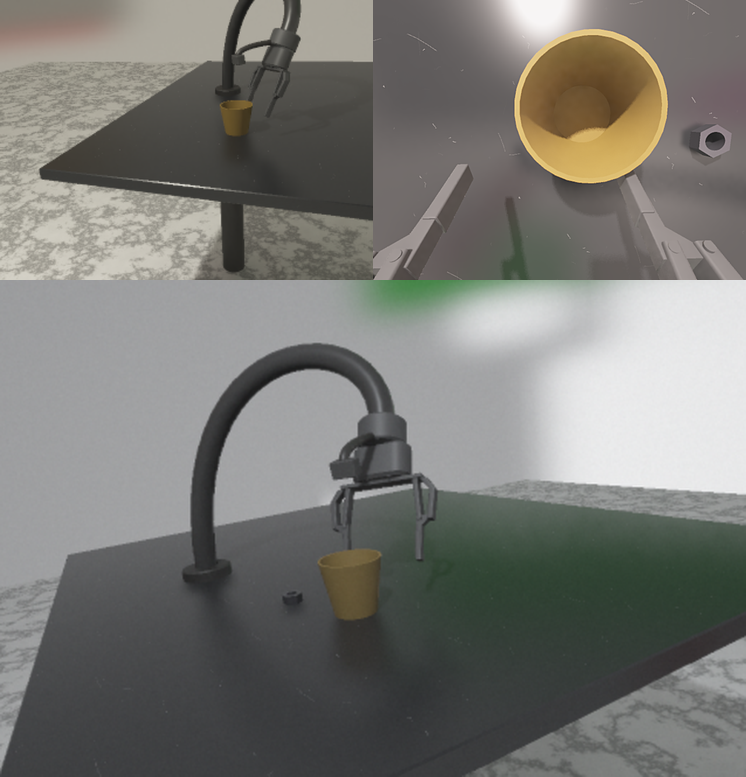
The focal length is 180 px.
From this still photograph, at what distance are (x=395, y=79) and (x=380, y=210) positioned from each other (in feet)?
0.476

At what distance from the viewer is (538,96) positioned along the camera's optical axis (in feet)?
0.423

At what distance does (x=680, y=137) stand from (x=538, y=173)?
143 mm

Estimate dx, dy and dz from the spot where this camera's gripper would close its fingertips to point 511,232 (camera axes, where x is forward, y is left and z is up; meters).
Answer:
(0.066, 0.041, -0.078)

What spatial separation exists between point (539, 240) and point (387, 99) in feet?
0.710

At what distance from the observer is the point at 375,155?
0.645 ft

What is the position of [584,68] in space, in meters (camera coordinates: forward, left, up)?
(0.137, -0.019, 0.054)

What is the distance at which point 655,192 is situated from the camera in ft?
0.593

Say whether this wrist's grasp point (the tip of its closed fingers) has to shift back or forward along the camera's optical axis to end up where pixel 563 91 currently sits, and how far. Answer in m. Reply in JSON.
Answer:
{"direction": "forward", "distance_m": 0.043}

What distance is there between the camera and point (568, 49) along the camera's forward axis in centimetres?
10.9

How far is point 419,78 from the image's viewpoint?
0.185 m

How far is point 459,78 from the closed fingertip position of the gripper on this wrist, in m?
0.133

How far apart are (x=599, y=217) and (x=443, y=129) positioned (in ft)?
0.609

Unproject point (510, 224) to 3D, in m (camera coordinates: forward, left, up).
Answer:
(0.194, 0.052, -0.091)

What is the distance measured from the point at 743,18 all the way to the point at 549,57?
0.607 feet

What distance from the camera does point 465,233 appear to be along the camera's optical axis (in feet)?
0.653

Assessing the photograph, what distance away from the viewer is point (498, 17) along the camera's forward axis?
17.4 centimetres

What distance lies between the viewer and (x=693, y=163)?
175 mm

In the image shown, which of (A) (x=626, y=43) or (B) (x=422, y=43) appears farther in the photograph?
(B) (x=422, y=43)

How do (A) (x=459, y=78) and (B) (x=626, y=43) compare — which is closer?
(B) (x=626, y=43)

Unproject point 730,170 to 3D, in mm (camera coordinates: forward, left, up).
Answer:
(174, -164, -29)

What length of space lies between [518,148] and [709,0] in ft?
0.724

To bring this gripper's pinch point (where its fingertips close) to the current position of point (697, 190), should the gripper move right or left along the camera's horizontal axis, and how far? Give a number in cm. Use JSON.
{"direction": "right", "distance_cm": 14.6}

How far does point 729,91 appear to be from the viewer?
16.7cm

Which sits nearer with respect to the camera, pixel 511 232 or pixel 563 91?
pixel 563 91
